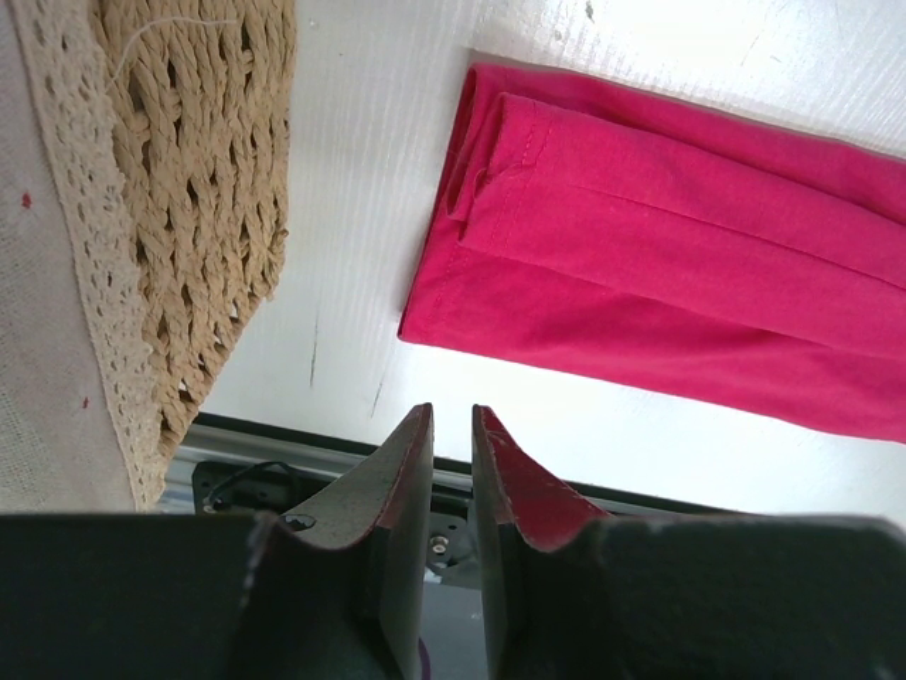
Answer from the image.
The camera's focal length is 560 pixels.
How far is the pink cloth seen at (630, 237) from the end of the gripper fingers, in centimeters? roughly 13cm
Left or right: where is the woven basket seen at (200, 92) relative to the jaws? left
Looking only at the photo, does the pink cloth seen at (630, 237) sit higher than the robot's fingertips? yes
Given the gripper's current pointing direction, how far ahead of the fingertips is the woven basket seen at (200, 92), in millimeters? roughly 62mm
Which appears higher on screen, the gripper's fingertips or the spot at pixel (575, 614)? the gripper's fingertips
